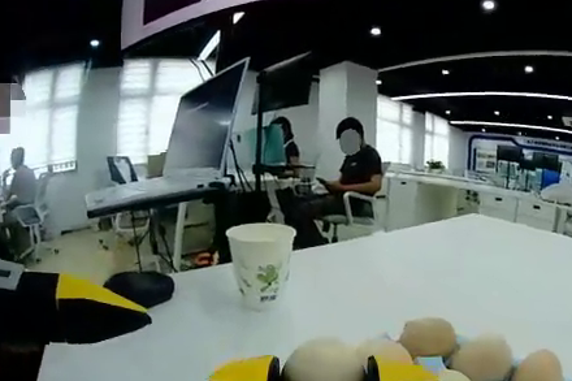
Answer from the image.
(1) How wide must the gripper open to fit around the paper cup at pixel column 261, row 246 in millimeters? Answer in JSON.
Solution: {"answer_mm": 57}
